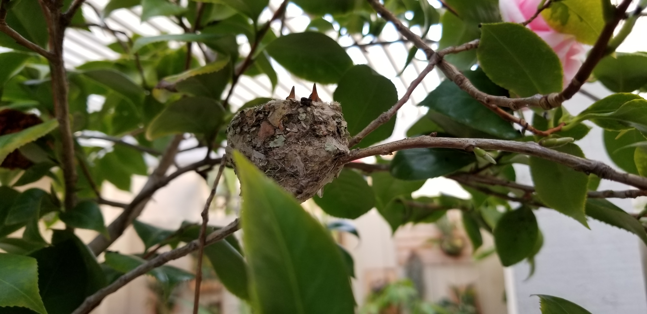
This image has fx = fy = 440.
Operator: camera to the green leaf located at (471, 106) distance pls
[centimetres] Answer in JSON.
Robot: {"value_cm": 19.6}
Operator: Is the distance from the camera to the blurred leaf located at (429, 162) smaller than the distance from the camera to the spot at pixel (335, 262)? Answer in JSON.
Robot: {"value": false}
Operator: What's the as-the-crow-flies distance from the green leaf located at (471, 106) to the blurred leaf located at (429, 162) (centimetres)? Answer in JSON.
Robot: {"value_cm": 3.4}
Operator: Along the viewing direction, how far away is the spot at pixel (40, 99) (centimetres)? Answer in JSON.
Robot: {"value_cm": 26.3}
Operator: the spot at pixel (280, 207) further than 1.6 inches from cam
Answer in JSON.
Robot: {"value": true}
